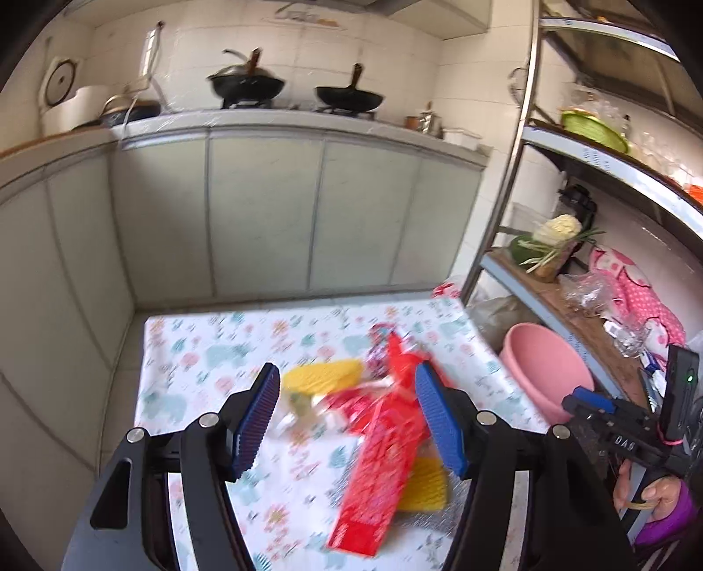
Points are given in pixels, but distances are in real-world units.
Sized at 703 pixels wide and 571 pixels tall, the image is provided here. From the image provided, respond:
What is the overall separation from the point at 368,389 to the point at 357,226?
0.875m

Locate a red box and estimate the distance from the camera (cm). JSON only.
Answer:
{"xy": [378, 475], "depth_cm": 17.0}

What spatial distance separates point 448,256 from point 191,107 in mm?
1565

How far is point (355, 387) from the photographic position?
0.861 ft

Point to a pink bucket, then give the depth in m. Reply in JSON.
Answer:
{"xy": [545, 369], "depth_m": 0.471}

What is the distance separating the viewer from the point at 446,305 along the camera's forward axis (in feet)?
1.540

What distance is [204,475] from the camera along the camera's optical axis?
0.048m

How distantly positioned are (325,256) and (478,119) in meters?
1.030

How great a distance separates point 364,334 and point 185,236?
0.803 metres

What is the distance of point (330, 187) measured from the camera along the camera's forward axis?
3.013 ft

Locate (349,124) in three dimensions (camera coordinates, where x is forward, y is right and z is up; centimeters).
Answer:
(78.4, 0.1, 59.0)

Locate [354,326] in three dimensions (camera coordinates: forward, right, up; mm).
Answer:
(393, 7, -41)

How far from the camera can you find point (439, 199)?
1.089m

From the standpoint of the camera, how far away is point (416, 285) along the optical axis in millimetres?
1374

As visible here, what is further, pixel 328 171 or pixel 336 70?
pixel 336 70

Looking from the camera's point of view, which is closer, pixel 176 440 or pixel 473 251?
pixel 176 440

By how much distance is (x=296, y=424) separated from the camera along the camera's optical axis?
0.257 metres

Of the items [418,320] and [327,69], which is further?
[327,69]

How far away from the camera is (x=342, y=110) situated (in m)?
0.974
